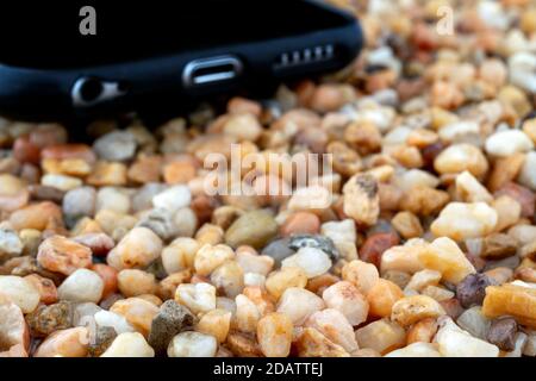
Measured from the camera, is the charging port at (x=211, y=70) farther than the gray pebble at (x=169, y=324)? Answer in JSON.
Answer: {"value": true}
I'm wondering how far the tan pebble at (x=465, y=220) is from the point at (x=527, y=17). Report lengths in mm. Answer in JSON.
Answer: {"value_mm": 86}
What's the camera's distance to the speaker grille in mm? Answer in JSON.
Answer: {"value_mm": 221}
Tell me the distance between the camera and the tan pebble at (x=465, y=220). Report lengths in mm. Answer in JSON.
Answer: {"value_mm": 184}
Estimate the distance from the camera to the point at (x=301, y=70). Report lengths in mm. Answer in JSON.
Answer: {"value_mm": 222}
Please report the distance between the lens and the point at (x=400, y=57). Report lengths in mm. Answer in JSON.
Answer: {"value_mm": 246}
